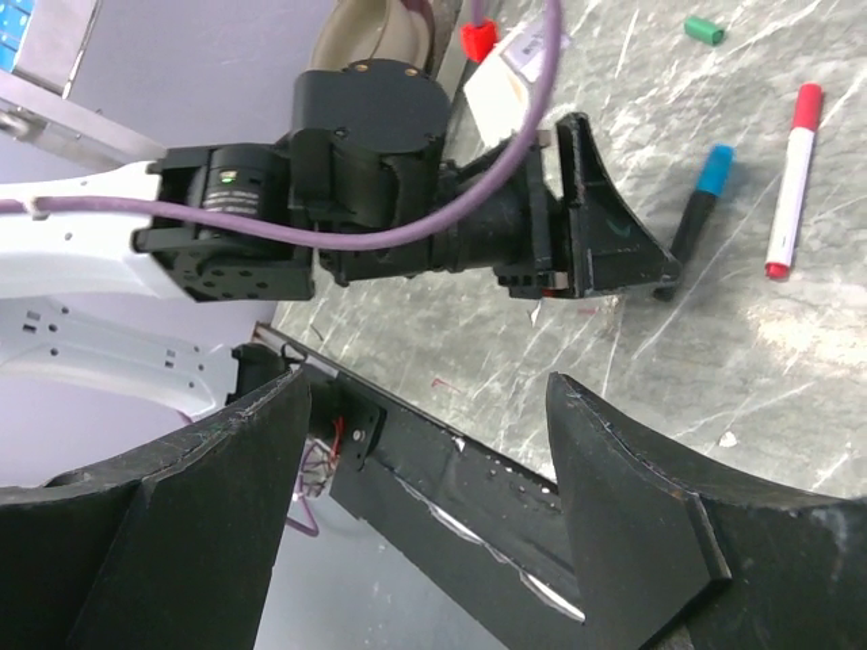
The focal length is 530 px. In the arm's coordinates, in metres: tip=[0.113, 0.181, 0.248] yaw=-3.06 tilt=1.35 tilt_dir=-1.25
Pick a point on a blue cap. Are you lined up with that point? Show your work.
Blue cap: pixel (711, 182)
Spot straight below the gripper: (747, 459)
Offset right in the picture ≈ 0.016 m, ignoring height (the point only appears left of the landing spot because of the viewpoint)
Offset up in the picture ≈ 0.173 m
Picture right, in the arm's axes = (cos(yaw), sin(yaw)) = (cos(-3.06), sin(-3.06)) = (-0.997, -0.082)
Picture up, in the arm's axes = (-sin(yaw), cos(yaw)) = (0.082, -0.997)
Move = offset right × picture right + offset up × picture up = 0.016 × (-0.997, -0.082) + 0.173 × (0.082, -0.997) = (-0.002, -0.174) m
Goal = tip + move = (0.113, 0.181) + (-0.002, -0.174) = (0.111, 0.007) m
Length of the move = √((-0.002)² + (-0.174)²) = 0.174 m
Lined up (within 0.02 m)? 0.174 ≥ 0.02, so no
